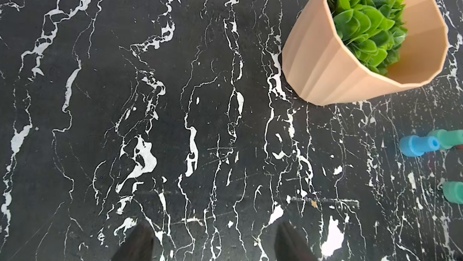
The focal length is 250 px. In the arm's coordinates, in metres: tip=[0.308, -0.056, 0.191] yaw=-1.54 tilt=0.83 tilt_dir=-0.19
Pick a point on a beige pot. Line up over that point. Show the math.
Beige pot: at (327, 76)
Spot straight below the gripper: (178, 206)
Error right in the image ≈ 0.136 m
Error up in the image ≈ 0.114 m
Image right, in the arm's axes = (cos(yaw), sin(yaw)) = (cos(-1.54), sin(-1.54)) = (0.031, -1.000)
Image up, in the arm's axes = (-sin(yaw), cos(yaw)) = (1.000, 0.031)
Move = error right * image right + error up * image up = 0.136 * (0.031, -1.000) + 0.114 * (1.000, 0.031) = (0.118, -0.132) m
Target = tip + move = (0.308, -0.056) + (0.118, -0.132) = (0.426, -0.188) m
Distance to move = sqrt(0.118^2 + (-0.132)^2) = 0.177 m
Lined up to begin with (within 0.02 m)? 0.177 >= 0.02, so no
